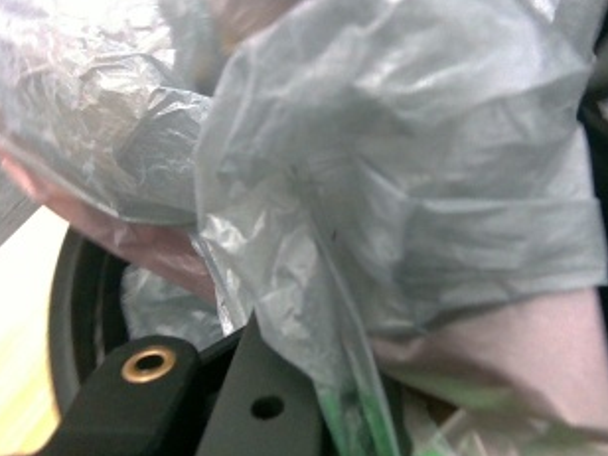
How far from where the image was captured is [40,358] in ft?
1.39

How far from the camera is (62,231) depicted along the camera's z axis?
49.9 centimetres

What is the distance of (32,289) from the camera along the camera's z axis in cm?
46.2

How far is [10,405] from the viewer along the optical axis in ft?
1.32

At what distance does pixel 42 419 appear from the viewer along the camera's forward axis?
39.3cm

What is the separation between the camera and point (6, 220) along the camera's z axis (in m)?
1.30

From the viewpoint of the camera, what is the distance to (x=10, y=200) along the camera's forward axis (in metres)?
1.34

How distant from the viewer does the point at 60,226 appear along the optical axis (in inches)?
19.84

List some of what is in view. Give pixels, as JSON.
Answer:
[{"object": "bag", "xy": [405, 192]}]
